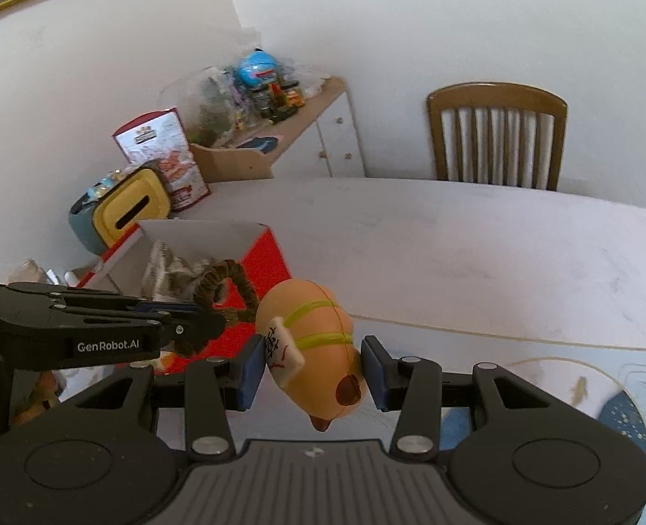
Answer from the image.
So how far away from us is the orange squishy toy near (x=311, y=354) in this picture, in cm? 13.0 cm
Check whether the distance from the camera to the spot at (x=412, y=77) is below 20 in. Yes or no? no
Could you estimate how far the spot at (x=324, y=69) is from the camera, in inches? 43.8 in
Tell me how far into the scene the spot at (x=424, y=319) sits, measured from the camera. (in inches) 15.2 in
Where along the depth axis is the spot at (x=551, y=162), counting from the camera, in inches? 34.9 in
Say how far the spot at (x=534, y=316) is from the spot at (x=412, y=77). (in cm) 96.4 cm
